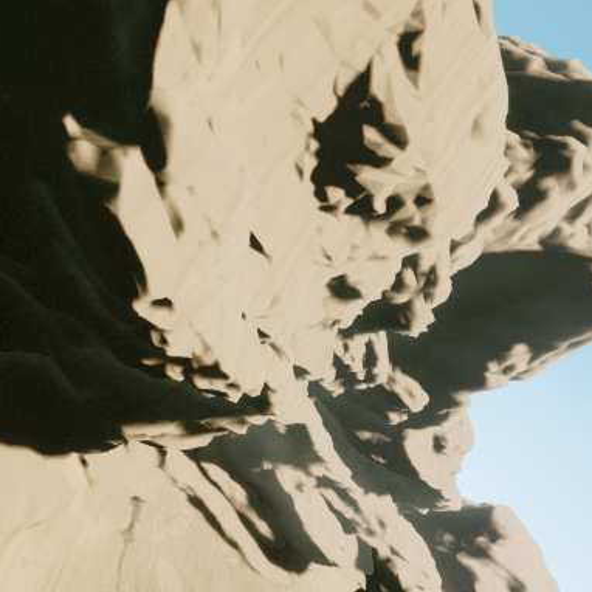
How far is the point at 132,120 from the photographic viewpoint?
929 cm

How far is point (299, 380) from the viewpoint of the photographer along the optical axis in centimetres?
3455

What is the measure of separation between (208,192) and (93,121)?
2.29 metres

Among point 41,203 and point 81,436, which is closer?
point 41,203

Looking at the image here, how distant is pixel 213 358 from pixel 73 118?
19.2 feet

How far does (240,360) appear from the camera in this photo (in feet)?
43.9

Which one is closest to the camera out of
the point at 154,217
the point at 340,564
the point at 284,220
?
the point at 154,217

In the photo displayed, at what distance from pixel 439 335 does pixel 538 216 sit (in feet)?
47.7

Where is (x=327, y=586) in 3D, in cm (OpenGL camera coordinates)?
(296, -2701, -4317)

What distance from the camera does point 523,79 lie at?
4012 centimetres

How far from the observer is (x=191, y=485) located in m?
37.0

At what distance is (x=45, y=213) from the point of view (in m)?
9.53

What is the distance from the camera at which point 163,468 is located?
3640 cm

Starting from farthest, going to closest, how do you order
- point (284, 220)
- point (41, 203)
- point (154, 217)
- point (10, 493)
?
1. point (10, 493)
2. point (284, 220)
3. point (41, 203)
4. point (154, 217)

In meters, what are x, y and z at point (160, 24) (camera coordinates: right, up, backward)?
(-2.25, 4.30, -8.53)

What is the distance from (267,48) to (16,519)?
2197 centimetres

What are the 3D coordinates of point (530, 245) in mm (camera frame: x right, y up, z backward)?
(18406, 3550, -43377)

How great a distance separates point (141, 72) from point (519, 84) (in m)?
37.2

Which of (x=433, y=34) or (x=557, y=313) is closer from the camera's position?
(x=433, y=34)

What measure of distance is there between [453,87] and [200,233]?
16663 mm

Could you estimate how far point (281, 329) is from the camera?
19.0m

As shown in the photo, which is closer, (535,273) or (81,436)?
(81,436)

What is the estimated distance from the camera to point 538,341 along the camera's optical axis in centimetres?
5103
